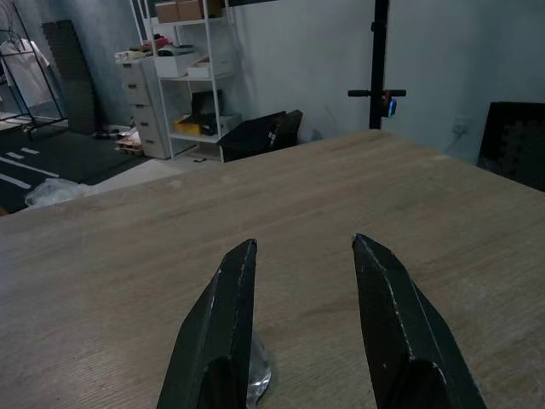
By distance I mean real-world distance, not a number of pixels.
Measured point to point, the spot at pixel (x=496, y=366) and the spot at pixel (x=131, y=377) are 27.0 cm apart.
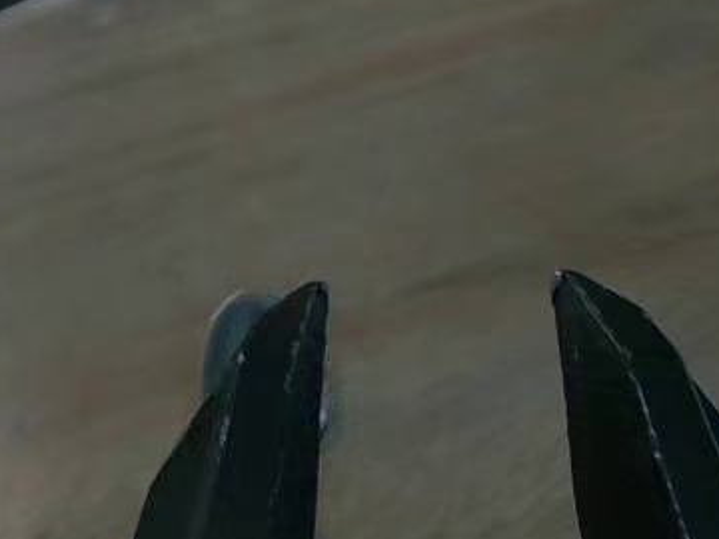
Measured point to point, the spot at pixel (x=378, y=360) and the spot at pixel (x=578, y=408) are 18.8 cm apart.
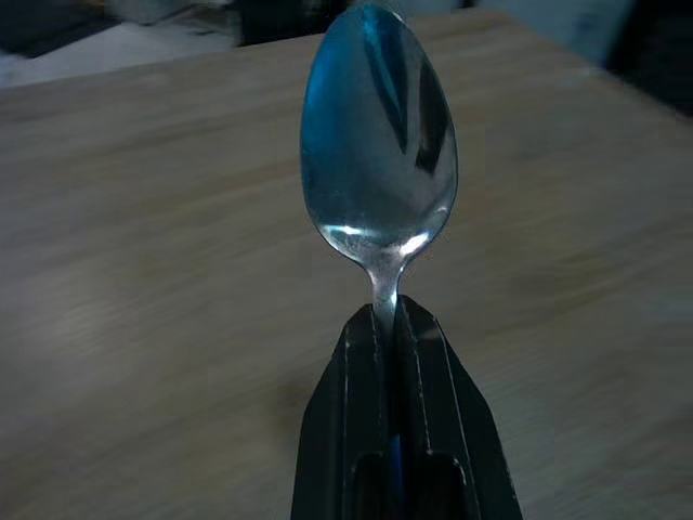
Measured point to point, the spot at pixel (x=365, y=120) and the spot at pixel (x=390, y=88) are 1.0 cm apart.
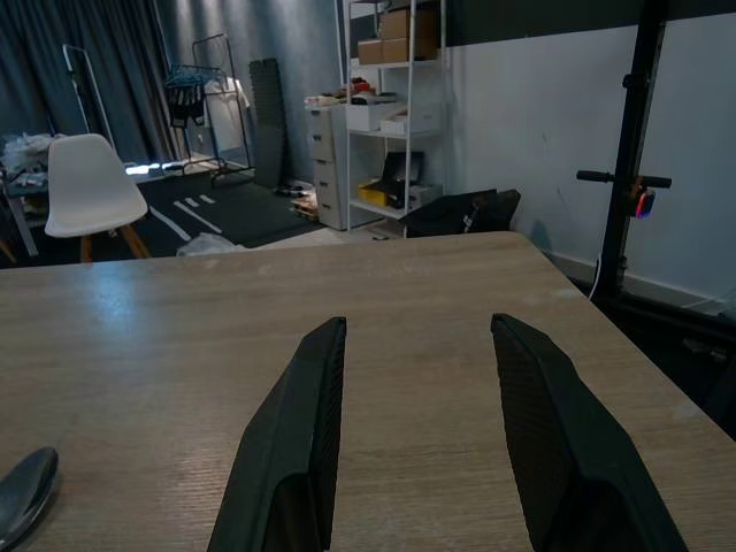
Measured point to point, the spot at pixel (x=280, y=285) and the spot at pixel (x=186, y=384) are 18.2 cm apart.
